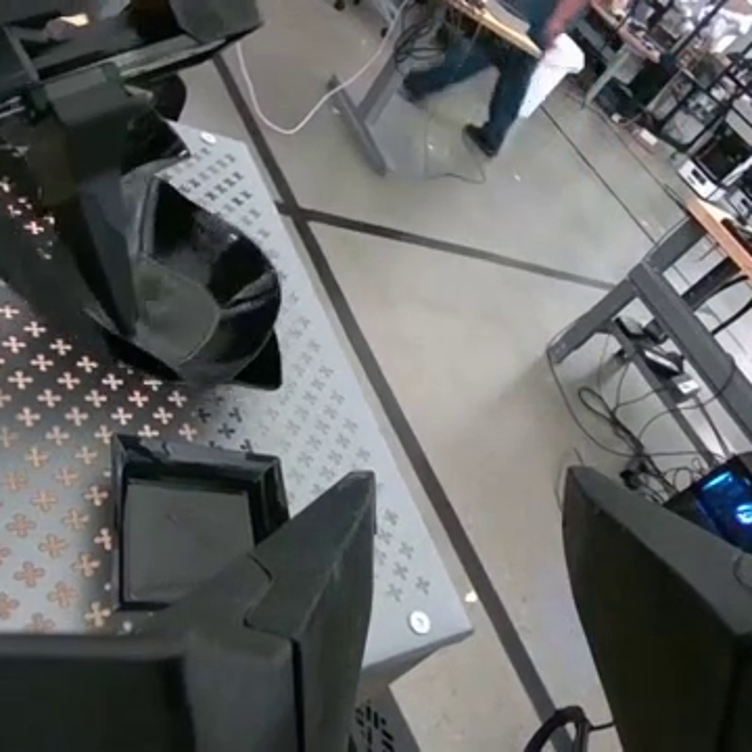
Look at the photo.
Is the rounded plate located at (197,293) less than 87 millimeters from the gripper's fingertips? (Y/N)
N.
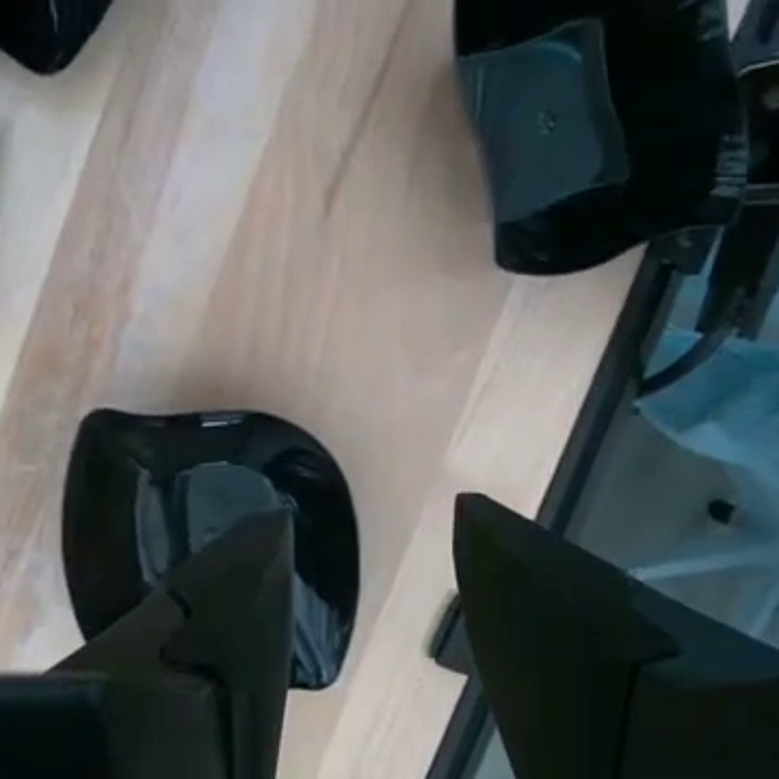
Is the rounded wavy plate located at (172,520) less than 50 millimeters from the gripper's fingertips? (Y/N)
N.
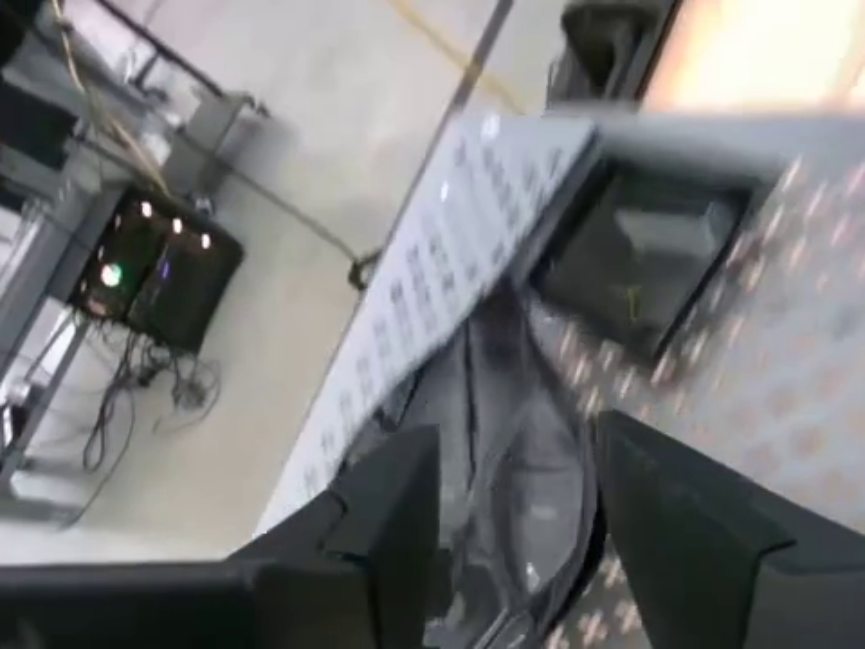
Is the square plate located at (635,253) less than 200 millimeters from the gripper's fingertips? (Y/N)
Y.
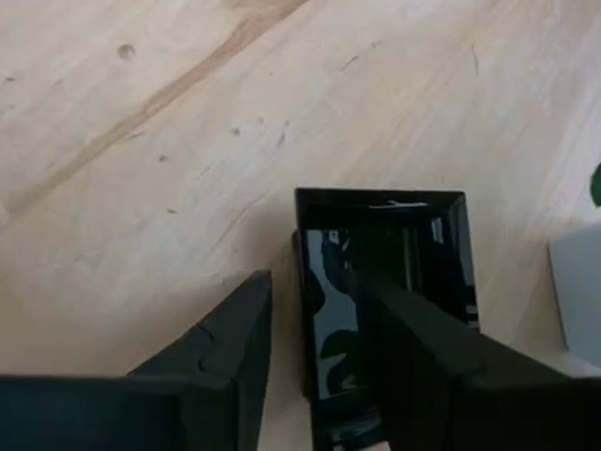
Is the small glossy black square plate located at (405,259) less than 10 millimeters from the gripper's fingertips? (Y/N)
N.
